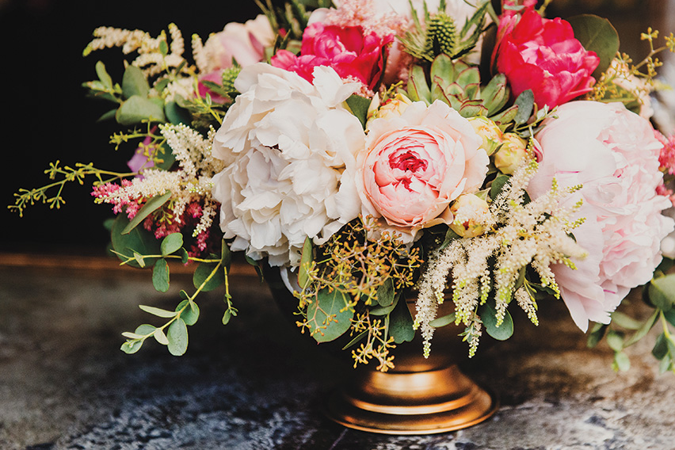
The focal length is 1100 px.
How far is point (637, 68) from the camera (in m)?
0.65
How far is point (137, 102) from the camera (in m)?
0.65
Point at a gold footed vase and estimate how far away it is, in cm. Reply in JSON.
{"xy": [407, 384], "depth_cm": 66.3}
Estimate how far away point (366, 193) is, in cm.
56.6
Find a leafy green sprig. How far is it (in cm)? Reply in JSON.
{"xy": [666, 313], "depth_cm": 69.3}
